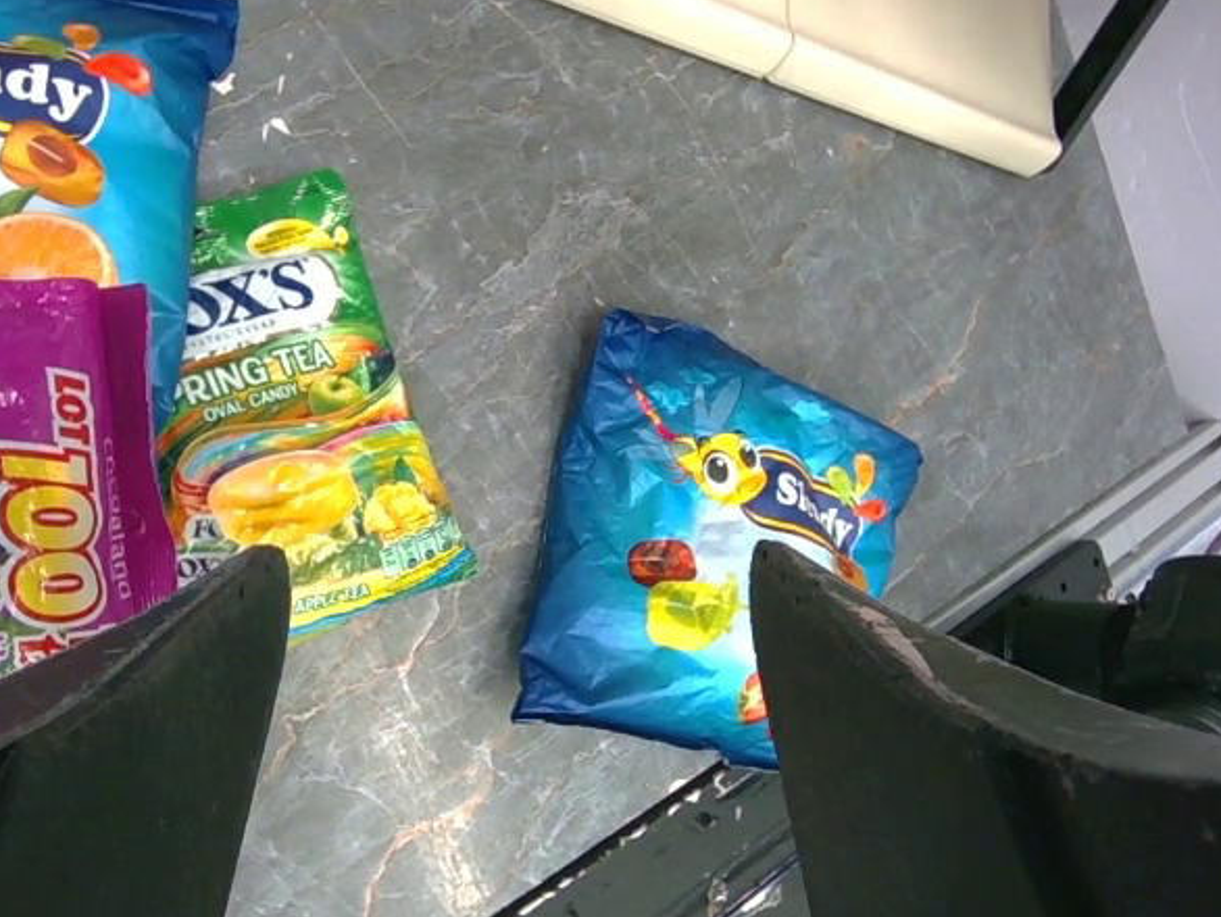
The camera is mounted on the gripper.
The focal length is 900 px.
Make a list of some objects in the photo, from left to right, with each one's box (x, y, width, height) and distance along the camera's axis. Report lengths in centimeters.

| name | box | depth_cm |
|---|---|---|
| green candy bag | [158, 171, 319, 465] | 32.2 |
| blue candy bag | [515, 311, 406, 458] | 39.4 |

